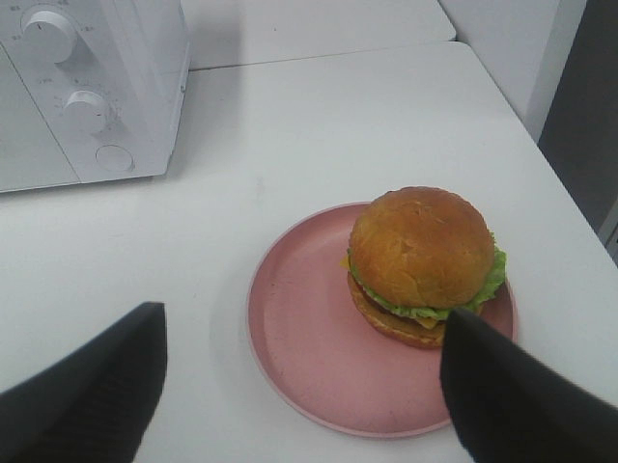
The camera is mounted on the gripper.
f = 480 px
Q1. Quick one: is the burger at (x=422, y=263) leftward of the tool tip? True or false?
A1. False

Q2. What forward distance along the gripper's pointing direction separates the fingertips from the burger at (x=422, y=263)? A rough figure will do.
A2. Approximately 0.18 meters.

